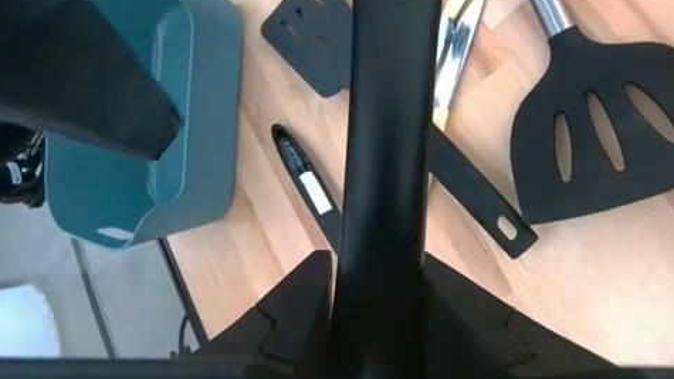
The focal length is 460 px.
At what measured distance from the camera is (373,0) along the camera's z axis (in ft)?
0.265

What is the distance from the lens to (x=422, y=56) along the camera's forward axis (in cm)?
8.1

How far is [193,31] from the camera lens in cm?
41.2

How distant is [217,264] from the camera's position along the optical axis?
514 millimetres

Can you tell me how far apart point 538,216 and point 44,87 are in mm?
262

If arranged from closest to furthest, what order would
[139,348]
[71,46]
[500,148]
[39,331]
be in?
1. [71,46]
2. [500,148]
3. [139,348]
4. [39,331]

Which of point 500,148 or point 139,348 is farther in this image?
point 139,348

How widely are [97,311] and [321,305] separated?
8.577ft

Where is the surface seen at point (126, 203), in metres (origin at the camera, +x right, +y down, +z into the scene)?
(-0.247, 0.017, 0.539)

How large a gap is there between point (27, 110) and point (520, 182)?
0.268 meters

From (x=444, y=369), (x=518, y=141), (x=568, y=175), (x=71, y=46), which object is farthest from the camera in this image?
(x=518, y=141)

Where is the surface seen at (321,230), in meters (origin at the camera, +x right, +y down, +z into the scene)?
(-0.013, 0.036, 0.397)

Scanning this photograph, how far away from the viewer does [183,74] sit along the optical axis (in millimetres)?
532

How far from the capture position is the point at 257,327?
68 millimetres

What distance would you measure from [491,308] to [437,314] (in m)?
0.011

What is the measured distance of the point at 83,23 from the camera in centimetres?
12.1

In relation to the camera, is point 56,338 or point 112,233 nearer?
point 112,233

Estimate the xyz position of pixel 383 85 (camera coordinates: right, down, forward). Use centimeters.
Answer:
(0.8, -1.8, 8.1)

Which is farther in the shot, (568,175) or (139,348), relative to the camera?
(139,348)

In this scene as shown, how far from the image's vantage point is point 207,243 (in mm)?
523

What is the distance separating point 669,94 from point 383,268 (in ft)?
0.834

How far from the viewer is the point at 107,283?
225.0 cm

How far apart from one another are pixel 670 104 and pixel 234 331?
0.920 ft
